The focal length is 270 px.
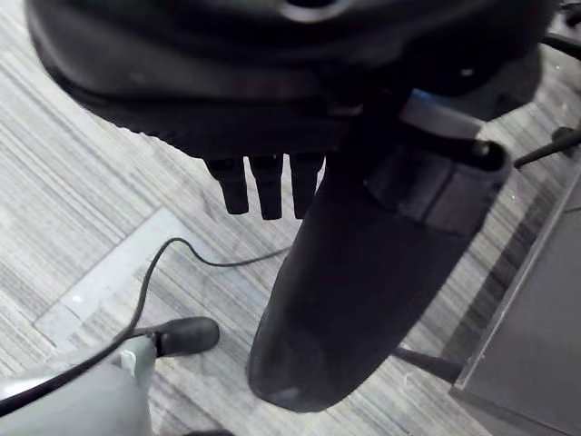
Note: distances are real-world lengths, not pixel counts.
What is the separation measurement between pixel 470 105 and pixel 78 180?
0.710m

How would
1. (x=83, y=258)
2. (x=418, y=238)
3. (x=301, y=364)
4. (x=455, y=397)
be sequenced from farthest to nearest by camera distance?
(x=83, y=258), (x=455, y=397), (x=301, y=364), (x=418, y=238)

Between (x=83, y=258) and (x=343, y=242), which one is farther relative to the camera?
(x=83, y=258)

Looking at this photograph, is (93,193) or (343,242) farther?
(93,193)

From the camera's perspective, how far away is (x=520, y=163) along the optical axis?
800 millimetres

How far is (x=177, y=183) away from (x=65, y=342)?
14.39 inches

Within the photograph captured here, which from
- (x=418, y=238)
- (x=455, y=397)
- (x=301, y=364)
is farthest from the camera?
(x=455, y=397)

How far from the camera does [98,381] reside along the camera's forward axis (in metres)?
0.231

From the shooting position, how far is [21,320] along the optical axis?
0.512 meters

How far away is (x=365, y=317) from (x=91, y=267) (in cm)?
64.1

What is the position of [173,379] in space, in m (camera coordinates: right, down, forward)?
(-0.252, 0.291, 0.547)

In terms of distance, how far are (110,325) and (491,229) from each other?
921 mm

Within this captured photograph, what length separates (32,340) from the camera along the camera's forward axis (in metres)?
0.512

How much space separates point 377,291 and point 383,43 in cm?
5.2

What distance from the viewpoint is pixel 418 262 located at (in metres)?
0.062

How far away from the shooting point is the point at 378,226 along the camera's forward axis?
61 millimetres

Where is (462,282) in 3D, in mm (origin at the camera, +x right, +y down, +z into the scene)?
(403, 134, 705)

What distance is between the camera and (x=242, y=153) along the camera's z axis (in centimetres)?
8.1

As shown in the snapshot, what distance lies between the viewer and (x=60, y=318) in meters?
0.526

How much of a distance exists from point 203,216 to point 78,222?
0.771 feet

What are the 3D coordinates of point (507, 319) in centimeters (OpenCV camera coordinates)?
(34.0, 14.9, 46.5)

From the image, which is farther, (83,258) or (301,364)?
(83,258)

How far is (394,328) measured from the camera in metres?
0.074
